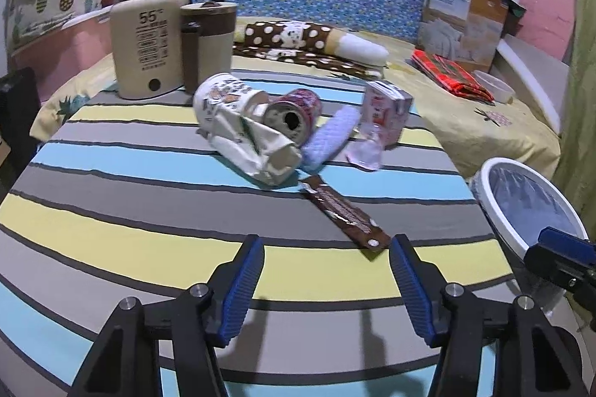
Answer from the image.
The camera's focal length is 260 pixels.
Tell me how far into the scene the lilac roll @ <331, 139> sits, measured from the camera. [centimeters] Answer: 27 centimeters
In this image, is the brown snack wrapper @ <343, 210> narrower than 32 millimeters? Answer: Yep
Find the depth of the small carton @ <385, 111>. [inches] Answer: 11 inches
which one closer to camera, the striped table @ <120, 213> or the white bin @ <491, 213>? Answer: The striped table
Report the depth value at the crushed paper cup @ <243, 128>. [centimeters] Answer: 22 centimeters
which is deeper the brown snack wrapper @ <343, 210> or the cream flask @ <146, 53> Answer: The cream flask
